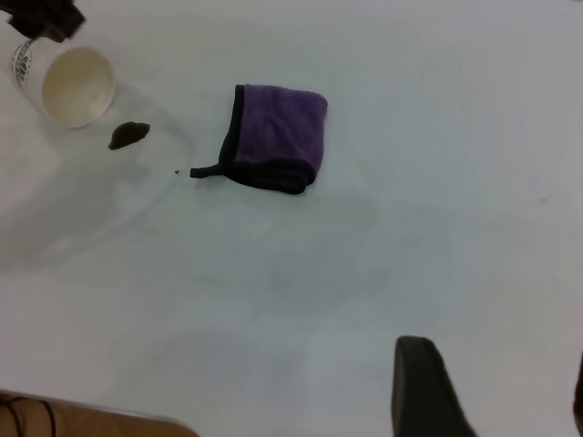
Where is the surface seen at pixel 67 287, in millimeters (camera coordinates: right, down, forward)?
(-203, 60, 520)

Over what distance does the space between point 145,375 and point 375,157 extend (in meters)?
0.315

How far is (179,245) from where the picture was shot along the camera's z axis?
21.21 inches

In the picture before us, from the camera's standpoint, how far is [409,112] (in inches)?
24.30

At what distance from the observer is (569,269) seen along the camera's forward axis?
1.694 feet

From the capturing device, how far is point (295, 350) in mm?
483

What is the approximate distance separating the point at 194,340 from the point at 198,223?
0.121m

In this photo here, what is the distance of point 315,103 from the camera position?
607 mm

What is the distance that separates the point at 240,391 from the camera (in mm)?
467

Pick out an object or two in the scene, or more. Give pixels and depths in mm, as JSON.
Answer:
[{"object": "rag", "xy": [272, 139], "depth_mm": 578}, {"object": "stain", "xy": [129, 136], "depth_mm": 610}, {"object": "cup", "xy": [68, 84], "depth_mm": 612}]

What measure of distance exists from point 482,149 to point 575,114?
4.64 inches

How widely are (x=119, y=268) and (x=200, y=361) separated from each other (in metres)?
0.124

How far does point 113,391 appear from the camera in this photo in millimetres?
469

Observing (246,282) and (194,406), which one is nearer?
(194,406)

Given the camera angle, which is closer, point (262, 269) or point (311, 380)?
point (311, 380)

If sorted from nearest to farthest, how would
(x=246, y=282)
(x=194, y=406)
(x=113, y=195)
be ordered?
(x=194, y=406) < (x=246, y=282) < (x=113, y=195)

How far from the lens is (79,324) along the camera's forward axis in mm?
500

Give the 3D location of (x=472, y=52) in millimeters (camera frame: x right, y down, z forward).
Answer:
(220, -203, 662)
